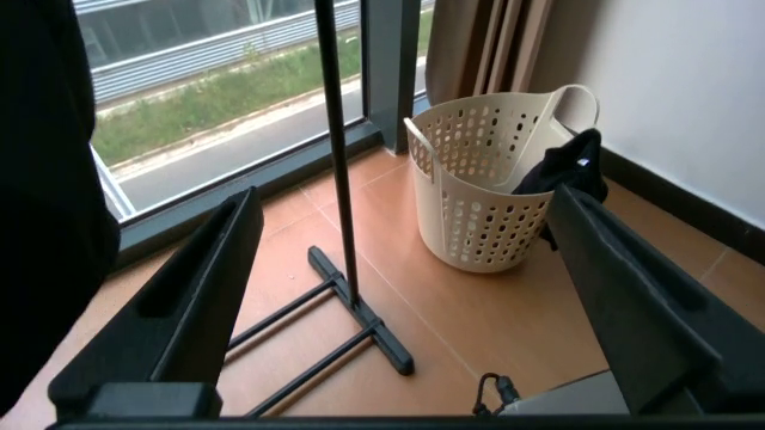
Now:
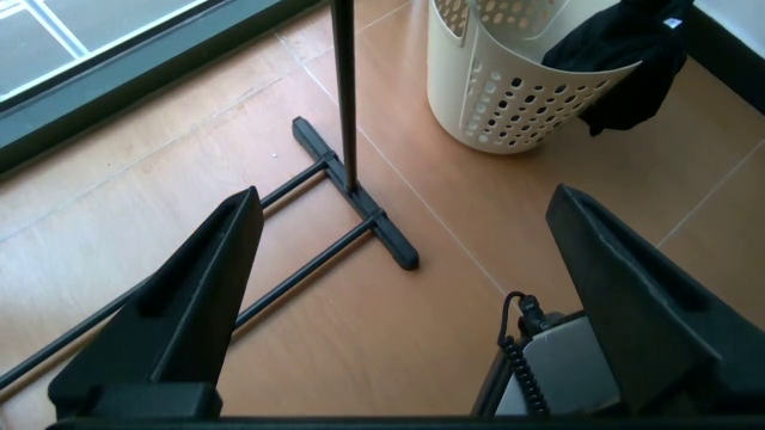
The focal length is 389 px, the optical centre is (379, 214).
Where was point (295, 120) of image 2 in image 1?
[310, 248]
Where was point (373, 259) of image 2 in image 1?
[372, 365]
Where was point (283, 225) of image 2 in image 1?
[295, 335]
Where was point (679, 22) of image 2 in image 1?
[587, 161]
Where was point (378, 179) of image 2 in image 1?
[378, 296]
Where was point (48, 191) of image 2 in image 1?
[102, 308]
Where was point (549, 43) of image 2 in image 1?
[512, 186]
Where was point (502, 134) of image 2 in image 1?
[478, 252]
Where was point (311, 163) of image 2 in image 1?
[321, 281]
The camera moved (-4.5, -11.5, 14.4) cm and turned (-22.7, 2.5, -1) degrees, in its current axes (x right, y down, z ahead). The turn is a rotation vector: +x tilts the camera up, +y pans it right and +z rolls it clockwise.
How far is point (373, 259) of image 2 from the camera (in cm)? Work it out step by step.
Same point in image 1: (372, 365)
Lens distortion: small
Corrected for the turn = (372, 365) rotated by (22.7, -2.5, 1) degrees = (355, 204)
Disparity in y = 204 - 259 = -55 px
Pixels from centre = 204 - 214 = -10 px
Depth = (focal length · move down - pixels from centre · move ahead) / disparity = (389 · (-11.5) - (-10) · 14.4) / (-55) = (-4473.5 - (-144)) / (-55) = -4329.5 / (-55) = 78.7 cm
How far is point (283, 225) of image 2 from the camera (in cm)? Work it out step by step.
Same point in image 1: (295, 335)
Lens distortion: small
Corrected for the turn = (295, 335) rotated by (22.7, -2.5, 1) degrees = (280, 176)
Disparity in y = 176 - 225 = -49 px
Pixels from centre = 176 - 214 = -38 px
Depth = (focal length · move down - pixels from centre · move ahead) / disparity = (389 · (-11.5) - (-38) · 14.4) / (-49) = (-4473.5 - (-547.2)) / (-49) = -3926.3 / (-49) = 80.1 cm
